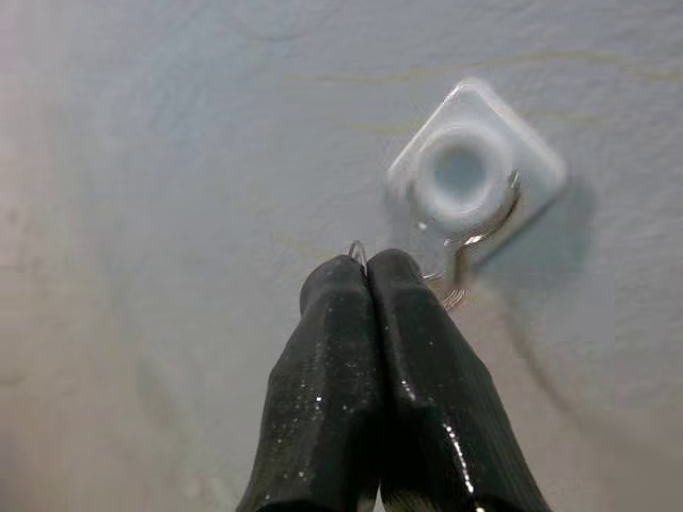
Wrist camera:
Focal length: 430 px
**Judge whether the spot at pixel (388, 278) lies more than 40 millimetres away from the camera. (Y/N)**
Y.

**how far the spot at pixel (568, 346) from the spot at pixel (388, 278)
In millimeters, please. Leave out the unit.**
80

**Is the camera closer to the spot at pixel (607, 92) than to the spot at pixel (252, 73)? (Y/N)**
Y.

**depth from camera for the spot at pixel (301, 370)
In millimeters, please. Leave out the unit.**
63

